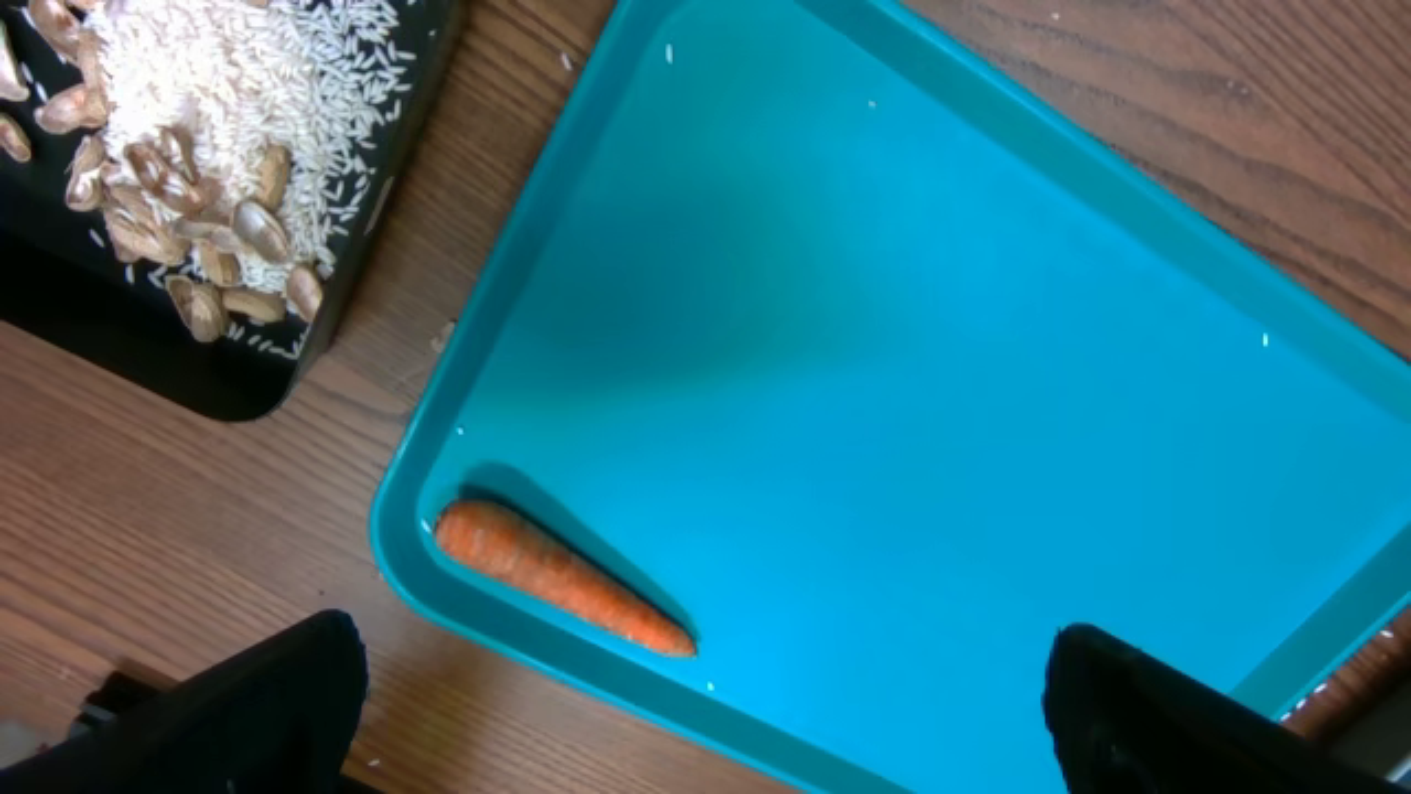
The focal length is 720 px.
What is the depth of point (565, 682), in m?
0.326
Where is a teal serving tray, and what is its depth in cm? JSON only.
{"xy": [874, 371], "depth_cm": 29.1}
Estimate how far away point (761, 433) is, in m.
0.300
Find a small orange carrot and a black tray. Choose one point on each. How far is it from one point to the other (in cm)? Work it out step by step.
Small orange carrot: at (492, 541), depth ≈ 28.6 cm
Black tray: at (71, 298), depth ≈ 26.7 cm
Offset across the image ≈ 18.1 cm
Depth offset = 28.6 - 26.7 = 1.9 cm
Straight-line distance = √(offset across the image² + depth offset²) = √(18.1² + 1.9²) = 18.2 cm
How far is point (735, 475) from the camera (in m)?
0.306
